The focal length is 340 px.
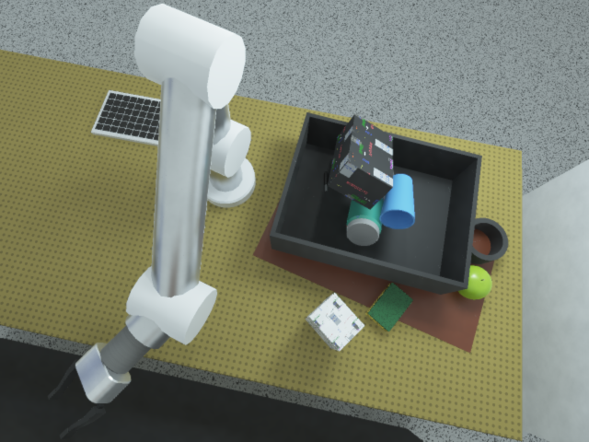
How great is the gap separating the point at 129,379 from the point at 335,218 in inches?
20.73

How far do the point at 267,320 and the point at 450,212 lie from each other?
502 millimetres

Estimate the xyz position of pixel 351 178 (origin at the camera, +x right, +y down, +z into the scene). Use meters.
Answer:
(0.105, -0.079, 0.631)

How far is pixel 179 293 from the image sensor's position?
552 millimetres

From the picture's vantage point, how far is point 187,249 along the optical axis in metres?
0.53

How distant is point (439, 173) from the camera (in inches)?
33.27

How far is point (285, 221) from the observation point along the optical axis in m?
0.81

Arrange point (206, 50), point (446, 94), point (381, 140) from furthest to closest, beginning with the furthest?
1. point (446, 94)
2. point (381, 140)
3. point (206, 50)

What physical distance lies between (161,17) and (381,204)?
1.730ft

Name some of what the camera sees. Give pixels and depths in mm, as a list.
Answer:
- sponge (389, 307): 737 mm
- cup (399, 203): 676 mm
- box (363, 163): 628 mm

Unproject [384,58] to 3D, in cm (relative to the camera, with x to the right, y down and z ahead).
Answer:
(47.6, -86.3, 180.5)

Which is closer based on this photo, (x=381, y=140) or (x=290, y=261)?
(x=381, y=140)

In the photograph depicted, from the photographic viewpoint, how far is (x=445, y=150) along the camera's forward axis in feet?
2.47

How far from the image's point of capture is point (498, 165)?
2.892 feet

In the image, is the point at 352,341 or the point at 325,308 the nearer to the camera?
the point at 325,308

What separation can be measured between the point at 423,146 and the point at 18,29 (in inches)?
86.36

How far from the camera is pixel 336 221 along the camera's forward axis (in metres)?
0.82

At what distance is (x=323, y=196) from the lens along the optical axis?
835mm
